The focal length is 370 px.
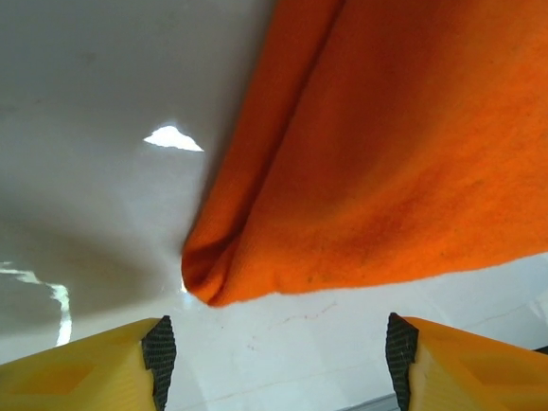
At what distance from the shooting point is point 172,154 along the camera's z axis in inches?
2.94

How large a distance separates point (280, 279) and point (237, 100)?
0.171 ft

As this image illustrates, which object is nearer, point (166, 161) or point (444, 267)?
point (166, 161)

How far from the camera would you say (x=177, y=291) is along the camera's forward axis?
10.2cm

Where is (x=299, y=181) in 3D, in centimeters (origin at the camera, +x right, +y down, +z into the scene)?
(0.6, -0.6, 8.5)

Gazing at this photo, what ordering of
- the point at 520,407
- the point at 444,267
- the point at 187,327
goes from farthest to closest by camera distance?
1. the point at 444,267
2. the point at 187,327
3. the point at 520,407

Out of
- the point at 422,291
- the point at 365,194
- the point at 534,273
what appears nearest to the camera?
the point at 365,194

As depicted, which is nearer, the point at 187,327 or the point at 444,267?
the point at 187,327

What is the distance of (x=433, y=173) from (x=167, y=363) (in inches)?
3.31

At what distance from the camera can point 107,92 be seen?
6.2 centimetres

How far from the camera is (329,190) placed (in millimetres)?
87

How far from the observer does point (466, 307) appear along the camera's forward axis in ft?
0.677

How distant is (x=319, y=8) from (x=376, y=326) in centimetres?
14.6

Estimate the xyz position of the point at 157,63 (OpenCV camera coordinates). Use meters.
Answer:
(-0.020, -0.024, 0.062)

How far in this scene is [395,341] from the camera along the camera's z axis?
3.49 inches

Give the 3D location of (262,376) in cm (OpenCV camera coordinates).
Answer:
(-0.5, 7.3, 16.0)

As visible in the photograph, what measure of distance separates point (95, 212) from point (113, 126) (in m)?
0.020

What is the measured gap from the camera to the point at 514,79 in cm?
9.0

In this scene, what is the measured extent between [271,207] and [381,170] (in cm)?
2.7

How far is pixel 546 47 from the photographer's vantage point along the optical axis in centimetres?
8.7

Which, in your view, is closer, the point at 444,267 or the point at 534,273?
the point at 444,267

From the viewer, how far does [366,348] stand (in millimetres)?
187

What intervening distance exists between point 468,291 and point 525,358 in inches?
5.32
